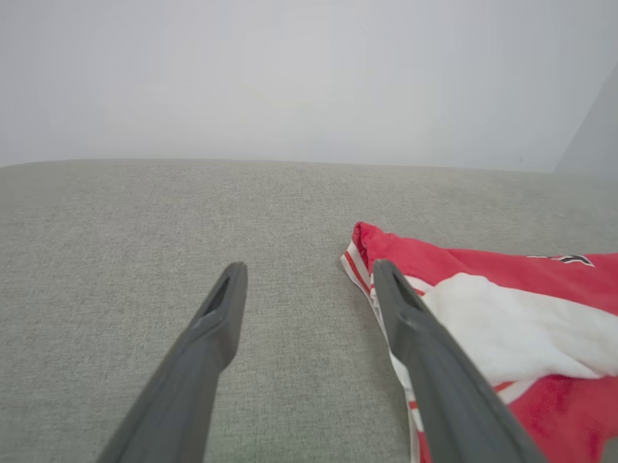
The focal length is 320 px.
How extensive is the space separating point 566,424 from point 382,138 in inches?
20.03

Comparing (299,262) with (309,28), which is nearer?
(299,262)

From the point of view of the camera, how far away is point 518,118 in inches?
23.91

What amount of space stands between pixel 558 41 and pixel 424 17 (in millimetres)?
265

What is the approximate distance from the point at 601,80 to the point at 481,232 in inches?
22.42

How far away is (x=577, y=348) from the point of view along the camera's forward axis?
0.555 ft

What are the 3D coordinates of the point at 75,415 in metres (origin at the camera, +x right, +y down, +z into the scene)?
(-0.117, 0.092, 0.159)

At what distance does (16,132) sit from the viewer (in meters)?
0.46

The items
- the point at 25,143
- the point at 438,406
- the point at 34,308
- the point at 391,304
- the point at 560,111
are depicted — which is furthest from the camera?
the point at 560,111

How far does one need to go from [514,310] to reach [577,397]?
0.05 meters

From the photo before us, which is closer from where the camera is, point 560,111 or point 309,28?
point 309,28

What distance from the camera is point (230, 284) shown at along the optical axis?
0.09 meters

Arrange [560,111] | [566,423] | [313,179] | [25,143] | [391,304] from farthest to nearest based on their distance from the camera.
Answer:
[560,111] > [25,143] > [313,179] > [566,423] > [391,304]

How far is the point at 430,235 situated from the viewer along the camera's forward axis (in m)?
0.29

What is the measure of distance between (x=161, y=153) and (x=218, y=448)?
483mm

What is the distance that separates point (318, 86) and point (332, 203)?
10.96 inches

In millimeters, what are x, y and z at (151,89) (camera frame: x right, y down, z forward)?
(-235, -213, 466)

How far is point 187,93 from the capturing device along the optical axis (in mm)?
479

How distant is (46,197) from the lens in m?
0.31

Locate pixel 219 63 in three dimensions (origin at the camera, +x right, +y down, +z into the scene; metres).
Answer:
(-0.132, -0.249, 0.461)

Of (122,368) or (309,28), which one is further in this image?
(309,28)

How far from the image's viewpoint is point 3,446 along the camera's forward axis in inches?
5.72

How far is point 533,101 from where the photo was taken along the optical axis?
1.934ft
